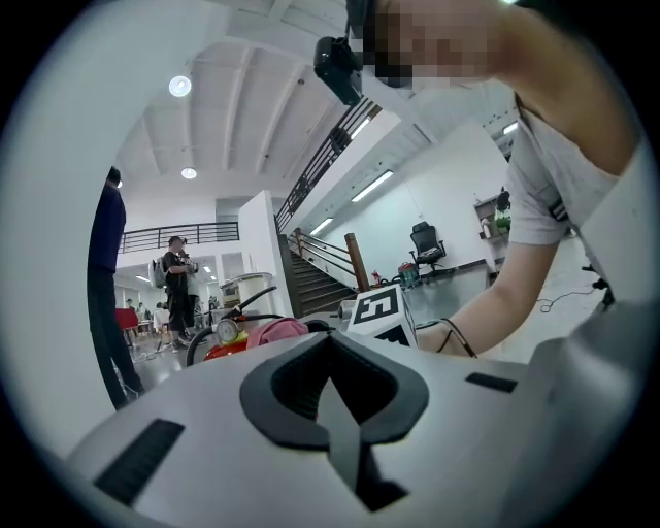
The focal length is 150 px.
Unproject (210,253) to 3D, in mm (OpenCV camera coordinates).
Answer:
(-4025, -349, 4519)

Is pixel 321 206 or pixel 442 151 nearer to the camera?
pixel 442 151

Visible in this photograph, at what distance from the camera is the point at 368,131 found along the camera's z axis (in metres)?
2.05

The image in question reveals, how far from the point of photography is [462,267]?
2.40 metres

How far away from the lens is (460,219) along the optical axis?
7.512 ft

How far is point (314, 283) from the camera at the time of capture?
3.12 meters

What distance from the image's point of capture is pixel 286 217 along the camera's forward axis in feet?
18.33

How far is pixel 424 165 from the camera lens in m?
2.56

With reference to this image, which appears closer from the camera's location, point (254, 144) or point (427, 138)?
point (427, 138)

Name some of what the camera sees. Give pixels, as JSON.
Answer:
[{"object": "extinguisher", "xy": [233, 339]}]

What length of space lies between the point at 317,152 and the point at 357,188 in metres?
1.37

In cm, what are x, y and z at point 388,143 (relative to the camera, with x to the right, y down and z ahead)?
(95.9, -196.2, 208.5)

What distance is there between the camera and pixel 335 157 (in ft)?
10.32

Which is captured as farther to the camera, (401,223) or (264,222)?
(401,223)

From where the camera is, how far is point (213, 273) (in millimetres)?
4806

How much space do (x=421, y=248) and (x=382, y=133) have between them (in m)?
2.19

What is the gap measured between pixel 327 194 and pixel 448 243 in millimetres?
2708

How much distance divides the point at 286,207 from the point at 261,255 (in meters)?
3.70
